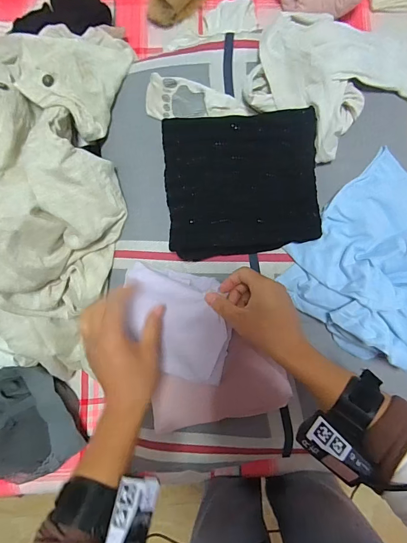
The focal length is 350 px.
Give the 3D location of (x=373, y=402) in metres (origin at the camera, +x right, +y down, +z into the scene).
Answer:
(0.164, 0.127, 0.312)

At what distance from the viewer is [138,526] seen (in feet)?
0.945

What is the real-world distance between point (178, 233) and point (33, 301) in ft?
0.889

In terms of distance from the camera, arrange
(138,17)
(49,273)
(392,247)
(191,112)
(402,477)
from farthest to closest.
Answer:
1. (138,17)
2. (49,273)
3. (191,112)
4. (392,247)
5. (402,477)

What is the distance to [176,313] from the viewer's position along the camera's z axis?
42.7cm

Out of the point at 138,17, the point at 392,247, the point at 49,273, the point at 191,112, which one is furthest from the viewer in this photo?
the point at 138,17

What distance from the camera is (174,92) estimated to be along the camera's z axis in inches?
18.51

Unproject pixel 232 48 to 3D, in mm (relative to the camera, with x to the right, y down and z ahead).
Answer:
(40, -287, 451)

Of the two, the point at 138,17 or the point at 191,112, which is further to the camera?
the point at 138,17

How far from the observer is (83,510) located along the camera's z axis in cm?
30.9

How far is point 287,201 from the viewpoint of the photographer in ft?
1.395

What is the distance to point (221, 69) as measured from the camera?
458 millimetres

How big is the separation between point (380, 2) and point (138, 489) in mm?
1002

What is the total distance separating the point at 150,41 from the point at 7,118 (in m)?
0.449

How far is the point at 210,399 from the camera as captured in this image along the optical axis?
456mm

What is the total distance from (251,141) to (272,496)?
0.801 m

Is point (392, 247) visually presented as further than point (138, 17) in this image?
No

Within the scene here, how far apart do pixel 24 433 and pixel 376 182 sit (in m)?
0.719

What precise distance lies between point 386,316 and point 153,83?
0.425 m

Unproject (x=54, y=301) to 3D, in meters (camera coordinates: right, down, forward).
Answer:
(-0.227, 0.047, 0.571)

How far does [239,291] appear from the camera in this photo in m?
0.418

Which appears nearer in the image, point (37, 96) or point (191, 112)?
point (191, 112)

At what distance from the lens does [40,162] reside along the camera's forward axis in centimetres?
45.2
